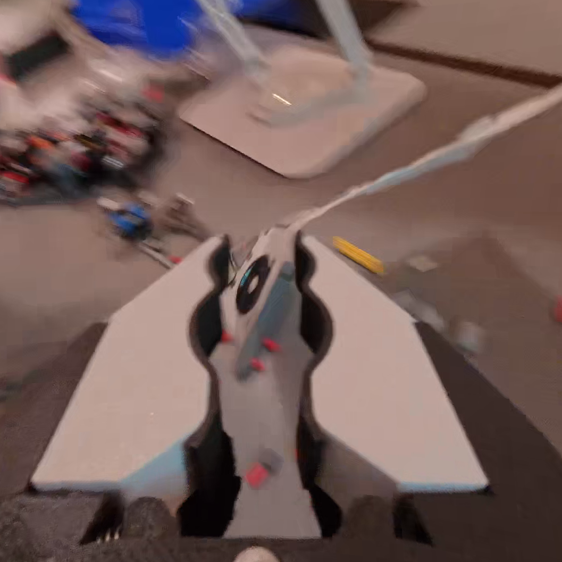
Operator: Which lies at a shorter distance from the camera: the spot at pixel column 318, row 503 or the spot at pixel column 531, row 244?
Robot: the spot at pixel column 318, row 503
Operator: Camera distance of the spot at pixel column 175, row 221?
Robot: 36.8 centimetres
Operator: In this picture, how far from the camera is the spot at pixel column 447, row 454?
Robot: 6.9 centimetres
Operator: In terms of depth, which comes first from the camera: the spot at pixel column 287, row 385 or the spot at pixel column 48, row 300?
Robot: the spot at pixel column 287, row 385
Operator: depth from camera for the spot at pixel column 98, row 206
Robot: 43.0 centimetres
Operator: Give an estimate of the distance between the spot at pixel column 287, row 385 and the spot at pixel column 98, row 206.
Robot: 29.6 centimetres
